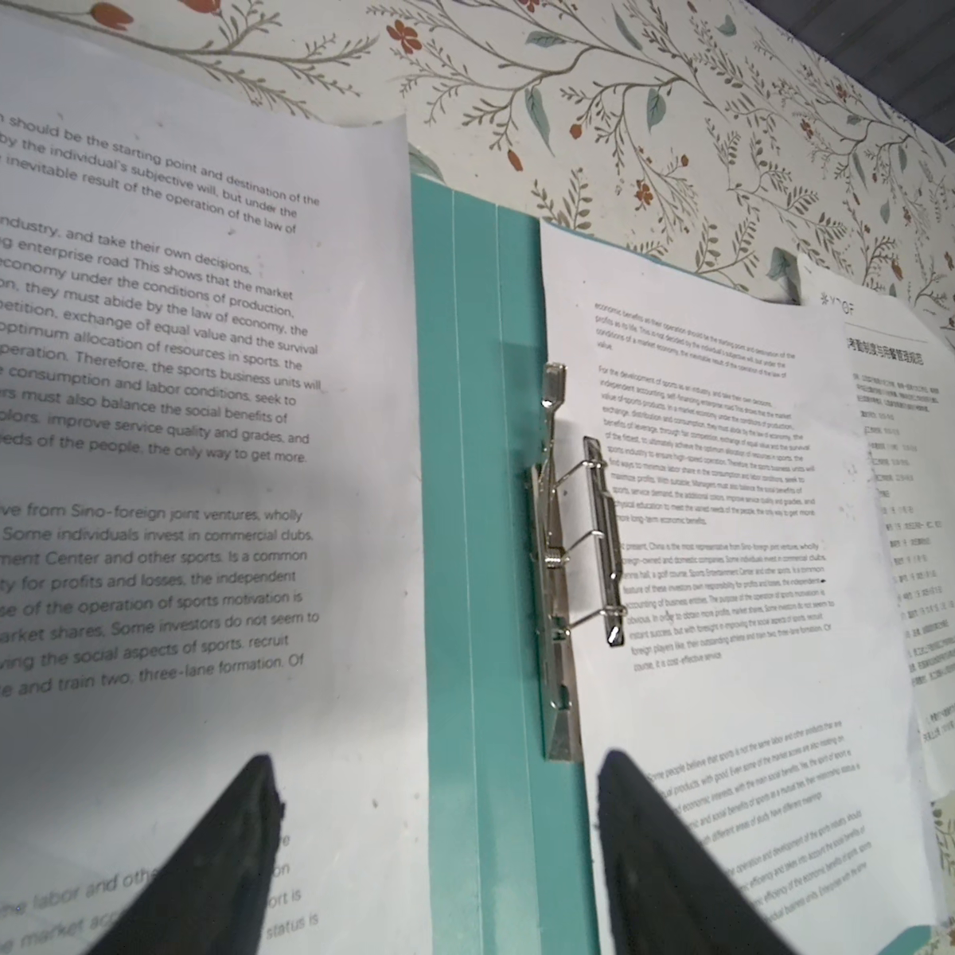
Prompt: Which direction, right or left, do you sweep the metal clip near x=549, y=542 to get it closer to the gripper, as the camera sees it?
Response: left

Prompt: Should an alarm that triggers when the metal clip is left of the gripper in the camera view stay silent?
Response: yes

